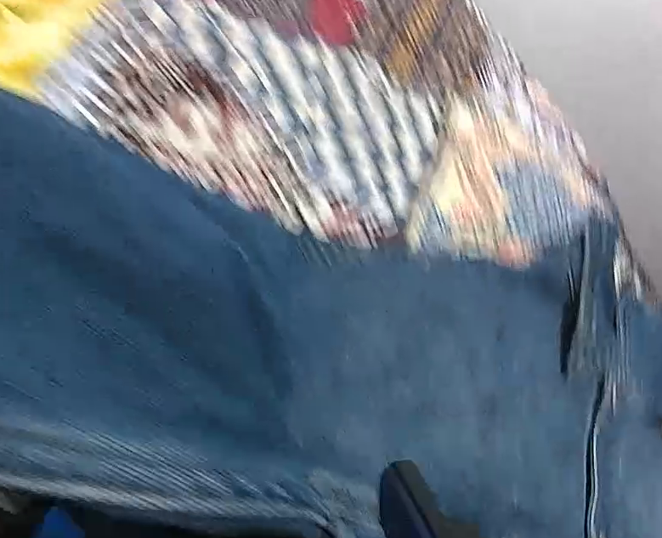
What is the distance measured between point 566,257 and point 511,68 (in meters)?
0.456

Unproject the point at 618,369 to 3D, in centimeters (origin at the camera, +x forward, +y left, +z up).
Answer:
(29.5, -18.8, -5.6)

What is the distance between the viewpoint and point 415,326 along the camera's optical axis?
23.8 centimetres

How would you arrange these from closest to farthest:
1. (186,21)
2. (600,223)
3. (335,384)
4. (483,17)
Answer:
(335,384), (186,21), (600,223), (483,17)

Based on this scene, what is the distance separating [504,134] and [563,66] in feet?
4.147

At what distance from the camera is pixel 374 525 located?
0.170 m

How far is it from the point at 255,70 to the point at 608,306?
25.3 cm

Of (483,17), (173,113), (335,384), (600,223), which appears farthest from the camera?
(483,17)

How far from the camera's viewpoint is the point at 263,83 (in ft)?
0.931

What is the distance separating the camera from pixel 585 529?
0.218 meters

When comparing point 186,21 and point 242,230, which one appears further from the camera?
point 186,21

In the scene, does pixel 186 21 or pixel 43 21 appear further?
pixel 186 21

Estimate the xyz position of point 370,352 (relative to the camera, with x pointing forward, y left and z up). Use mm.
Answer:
(217, -17, -34)

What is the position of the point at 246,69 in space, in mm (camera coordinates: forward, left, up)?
(279, 43, 114)

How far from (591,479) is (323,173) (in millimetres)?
229

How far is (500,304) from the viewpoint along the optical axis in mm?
272

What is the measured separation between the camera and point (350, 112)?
12.74 inches

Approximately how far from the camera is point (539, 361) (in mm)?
266

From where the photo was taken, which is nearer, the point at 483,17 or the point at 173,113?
the point at 173,113

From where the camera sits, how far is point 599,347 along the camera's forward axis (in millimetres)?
286

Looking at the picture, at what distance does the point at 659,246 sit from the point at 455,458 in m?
2.098

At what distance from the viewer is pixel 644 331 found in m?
0.334

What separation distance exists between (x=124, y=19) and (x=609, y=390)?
347 millimetres
